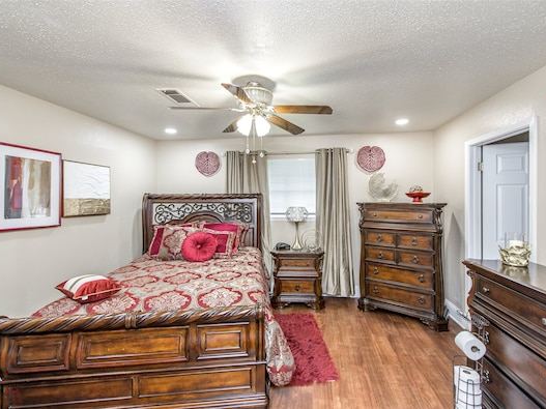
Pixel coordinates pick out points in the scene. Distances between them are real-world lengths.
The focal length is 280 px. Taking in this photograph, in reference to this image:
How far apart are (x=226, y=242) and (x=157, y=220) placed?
1.33 metres

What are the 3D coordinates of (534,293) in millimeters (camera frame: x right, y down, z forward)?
(1295, 441, 1306)

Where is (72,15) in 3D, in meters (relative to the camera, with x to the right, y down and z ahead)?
(-1.01, -0.96, 1.48)

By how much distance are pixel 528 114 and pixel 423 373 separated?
7.31ft

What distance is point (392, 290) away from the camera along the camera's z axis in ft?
11.1

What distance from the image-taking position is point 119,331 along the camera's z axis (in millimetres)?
1853

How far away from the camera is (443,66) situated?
1919mm

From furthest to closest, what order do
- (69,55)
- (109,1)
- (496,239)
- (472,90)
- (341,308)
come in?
(341,308), (496,239), (472,90), (69,55), (109,1)

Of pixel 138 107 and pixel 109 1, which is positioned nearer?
pixel 109 1

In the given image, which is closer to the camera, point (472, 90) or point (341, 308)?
point (472, 90)

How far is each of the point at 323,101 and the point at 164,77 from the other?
4.60 ft

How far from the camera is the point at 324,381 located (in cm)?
225

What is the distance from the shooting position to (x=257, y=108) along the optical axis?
2.14 m

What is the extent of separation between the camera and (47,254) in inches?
109

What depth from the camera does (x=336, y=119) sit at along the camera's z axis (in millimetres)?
3321

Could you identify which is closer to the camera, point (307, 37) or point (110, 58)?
point (307, 37)

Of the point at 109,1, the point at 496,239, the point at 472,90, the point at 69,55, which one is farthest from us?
the point at 496,239

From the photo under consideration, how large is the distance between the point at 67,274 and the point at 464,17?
385 cm

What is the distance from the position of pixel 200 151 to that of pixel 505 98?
3.85 m

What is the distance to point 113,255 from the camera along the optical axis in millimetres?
3665

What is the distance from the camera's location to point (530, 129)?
198 centimetres

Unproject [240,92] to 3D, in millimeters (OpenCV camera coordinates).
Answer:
(-201, -723, 1825)

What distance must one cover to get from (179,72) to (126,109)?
1223 mm
